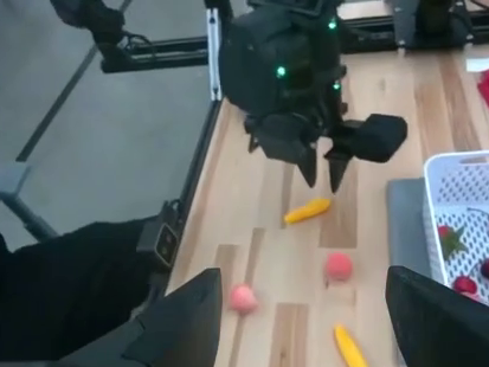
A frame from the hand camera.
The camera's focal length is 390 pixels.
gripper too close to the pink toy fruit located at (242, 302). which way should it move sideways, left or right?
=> right
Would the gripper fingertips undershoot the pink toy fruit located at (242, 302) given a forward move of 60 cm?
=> no
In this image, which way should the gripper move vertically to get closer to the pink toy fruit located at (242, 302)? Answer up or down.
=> down
